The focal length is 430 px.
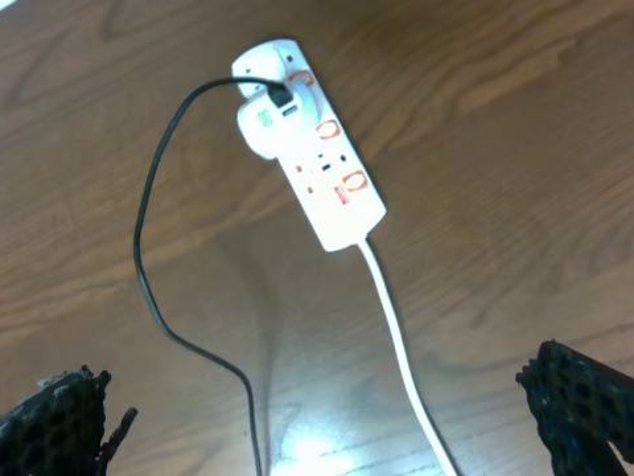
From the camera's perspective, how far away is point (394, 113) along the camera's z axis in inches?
16.31

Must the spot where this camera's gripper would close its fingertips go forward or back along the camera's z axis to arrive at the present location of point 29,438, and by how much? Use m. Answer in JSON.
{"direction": "back", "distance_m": 0.023}

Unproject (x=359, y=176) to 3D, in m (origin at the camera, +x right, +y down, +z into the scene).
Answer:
(0.038, -0.055, 0.389)

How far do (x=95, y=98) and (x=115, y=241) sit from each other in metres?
0.156

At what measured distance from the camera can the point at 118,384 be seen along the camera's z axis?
42.8 centimetres

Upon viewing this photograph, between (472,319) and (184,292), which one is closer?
(472,319)

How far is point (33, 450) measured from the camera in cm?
7.3

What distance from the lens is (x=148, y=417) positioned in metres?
0.422

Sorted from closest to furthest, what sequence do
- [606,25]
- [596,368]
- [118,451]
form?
1. [596,368]
2. [606,25]
3. [118,451]

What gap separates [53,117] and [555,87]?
1.666 feet

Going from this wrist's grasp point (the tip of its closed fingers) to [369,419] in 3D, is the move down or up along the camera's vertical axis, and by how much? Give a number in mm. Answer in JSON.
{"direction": "down", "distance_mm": 133}

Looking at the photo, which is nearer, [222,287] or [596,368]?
[596,368]

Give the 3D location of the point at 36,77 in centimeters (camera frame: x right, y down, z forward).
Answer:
(-31.1, -17.8, 45.8)

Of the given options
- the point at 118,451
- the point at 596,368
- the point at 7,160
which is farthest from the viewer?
the point at 7,160

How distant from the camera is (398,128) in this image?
413 mm

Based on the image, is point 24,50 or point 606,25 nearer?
point 606,25

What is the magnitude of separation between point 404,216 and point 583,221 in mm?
154

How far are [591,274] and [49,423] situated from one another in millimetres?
421

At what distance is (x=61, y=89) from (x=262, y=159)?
9.54 inches

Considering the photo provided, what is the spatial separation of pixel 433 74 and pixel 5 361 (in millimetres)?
532

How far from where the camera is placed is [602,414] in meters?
0.071

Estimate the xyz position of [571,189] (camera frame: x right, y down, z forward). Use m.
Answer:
(0.226, -0.043, 0.388)

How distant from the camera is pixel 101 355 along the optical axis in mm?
431

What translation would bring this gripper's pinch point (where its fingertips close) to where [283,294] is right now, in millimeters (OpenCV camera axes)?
(-29, 20, 318)

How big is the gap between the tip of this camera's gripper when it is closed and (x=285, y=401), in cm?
33.6

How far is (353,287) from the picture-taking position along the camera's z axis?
1.332 feet

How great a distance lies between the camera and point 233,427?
41.1 cm
